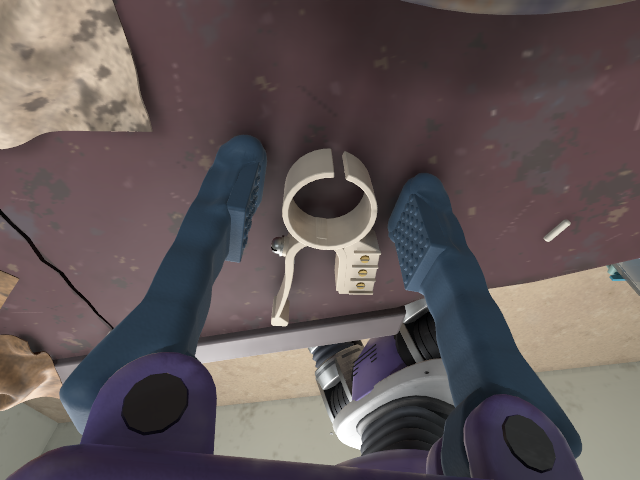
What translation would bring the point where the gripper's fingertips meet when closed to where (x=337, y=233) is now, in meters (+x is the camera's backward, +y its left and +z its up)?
(-0.003, -0.002, -0.017)

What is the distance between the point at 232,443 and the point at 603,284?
6.641ft

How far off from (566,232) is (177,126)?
16.6 centimetres

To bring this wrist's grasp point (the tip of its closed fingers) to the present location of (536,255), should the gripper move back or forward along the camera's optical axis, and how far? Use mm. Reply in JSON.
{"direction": "forward", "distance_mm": 26}

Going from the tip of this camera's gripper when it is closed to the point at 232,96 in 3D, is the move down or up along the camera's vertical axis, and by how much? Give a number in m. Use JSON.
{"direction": "up", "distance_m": 0.029}

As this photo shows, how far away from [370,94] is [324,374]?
860mm

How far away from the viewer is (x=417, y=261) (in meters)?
0.11

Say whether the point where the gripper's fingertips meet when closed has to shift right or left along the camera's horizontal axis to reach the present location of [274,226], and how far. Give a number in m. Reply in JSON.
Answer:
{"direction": "left", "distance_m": 0.025}

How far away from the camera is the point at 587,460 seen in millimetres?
1534

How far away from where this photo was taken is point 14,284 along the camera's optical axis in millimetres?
178

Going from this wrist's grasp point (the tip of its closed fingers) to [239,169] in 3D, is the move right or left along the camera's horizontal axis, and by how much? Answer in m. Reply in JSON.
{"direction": "left", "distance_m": 0.030}

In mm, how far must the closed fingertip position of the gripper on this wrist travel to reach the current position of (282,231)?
32

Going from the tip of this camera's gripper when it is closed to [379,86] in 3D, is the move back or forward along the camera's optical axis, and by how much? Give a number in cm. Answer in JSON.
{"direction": "back", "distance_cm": 2.1}

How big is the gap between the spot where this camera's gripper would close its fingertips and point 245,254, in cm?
5.5

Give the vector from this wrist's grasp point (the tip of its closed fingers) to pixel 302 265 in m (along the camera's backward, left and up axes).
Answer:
(-0.032, 0.013, -0.032)

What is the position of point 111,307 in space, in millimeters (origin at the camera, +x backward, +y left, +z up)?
(-190, 115, -37)

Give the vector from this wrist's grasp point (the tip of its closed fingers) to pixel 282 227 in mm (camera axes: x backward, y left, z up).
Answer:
(-18, 21, -14)

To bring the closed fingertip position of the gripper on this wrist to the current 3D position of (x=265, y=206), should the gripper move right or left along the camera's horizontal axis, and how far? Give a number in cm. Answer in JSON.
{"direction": "left", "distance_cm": 2.7}

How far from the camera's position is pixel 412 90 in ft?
0.37

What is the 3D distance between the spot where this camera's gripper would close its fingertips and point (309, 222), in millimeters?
16
